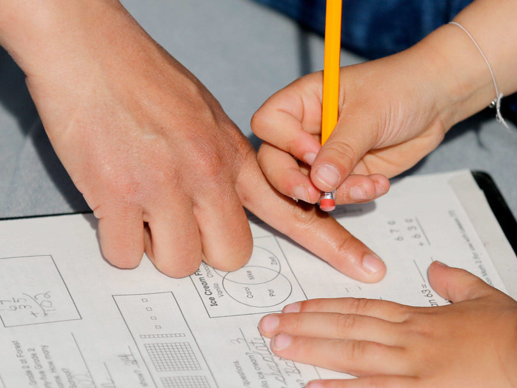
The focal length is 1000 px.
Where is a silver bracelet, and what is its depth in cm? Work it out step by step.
Location: (497, 92)
Endpoints: (454, 21), (509, 129)
Size in the image = sqrt((509 - 454)^2 + (129 - 21)^2) = 121 px
Real size: about 5.2 cm
Depth = focal length * real size / size in the image = 1000 * 5.2 / 121 = 43.0 cm
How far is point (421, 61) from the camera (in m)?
0.402
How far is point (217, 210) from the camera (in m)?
0.359
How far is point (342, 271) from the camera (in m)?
0.370
